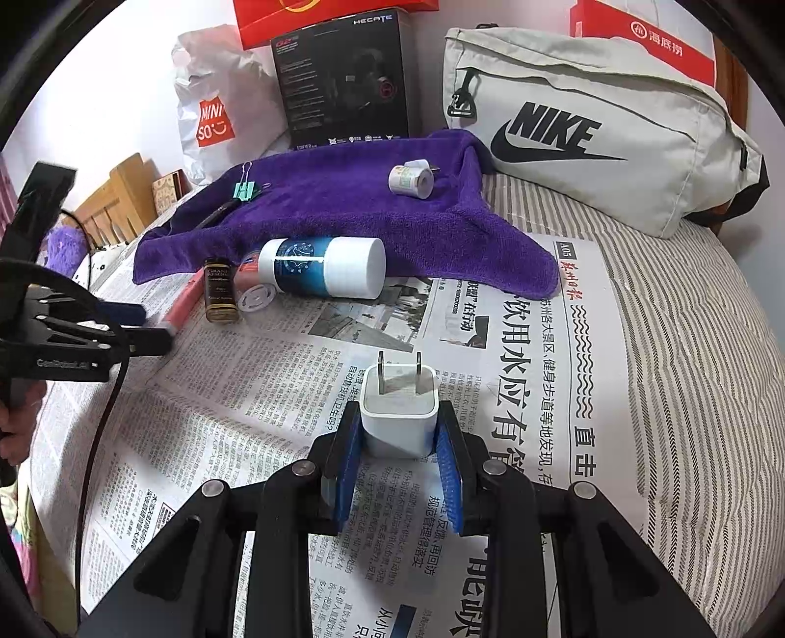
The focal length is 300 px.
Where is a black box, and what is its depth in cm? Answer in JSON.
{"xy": [344, 79], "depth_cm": 31.9}
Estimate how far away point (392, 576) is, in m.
0.082
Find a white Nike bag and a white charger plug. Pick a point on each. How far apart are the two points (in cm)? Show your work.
White Nike bag: pixel (589, 128), depth ≈ 18.8 cm
White charger plug: pixel (399, 398), depth ≈ 10.1 cm
Difference across the image ≈ 27.5 cm
Depth difference = 18.8 - 10.1 = 8.7 cm
Straight-line distance = √(difference across the image² + depth difference²) = √(27.5² + 8.7²) = 28.8 cm
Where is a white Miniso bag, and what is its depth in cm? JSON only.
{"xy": [216, 113], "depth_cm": 31.0}
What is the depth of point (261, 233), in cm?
19.0
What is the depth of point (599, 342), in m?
0.136
